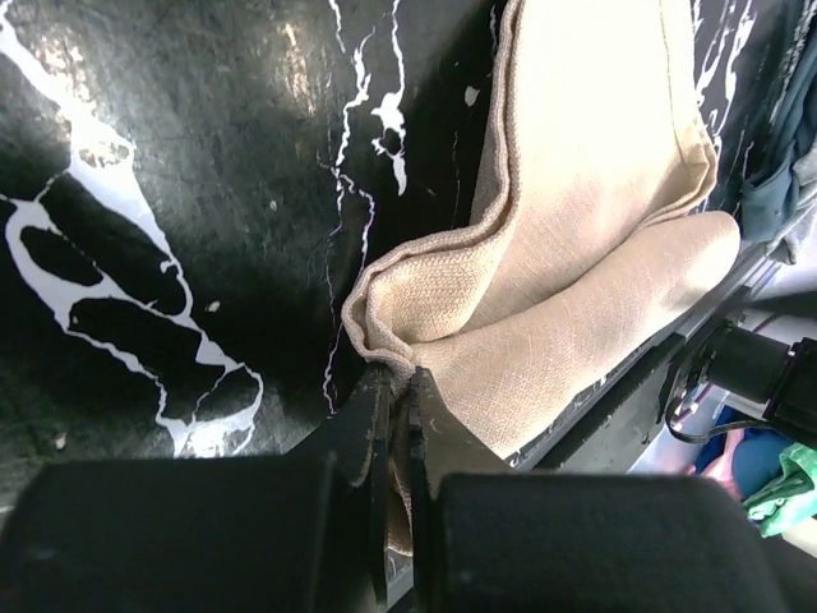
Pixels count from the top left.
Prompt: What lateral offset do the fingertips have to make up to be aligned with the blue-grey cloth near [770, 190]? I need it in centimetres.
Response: right: 27.5

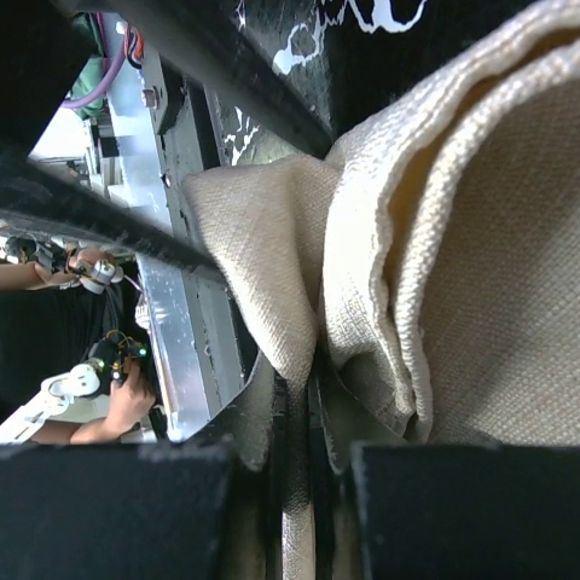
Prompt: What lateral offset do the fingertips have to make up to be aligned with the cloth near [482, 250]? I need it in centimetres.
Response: right: 3.3

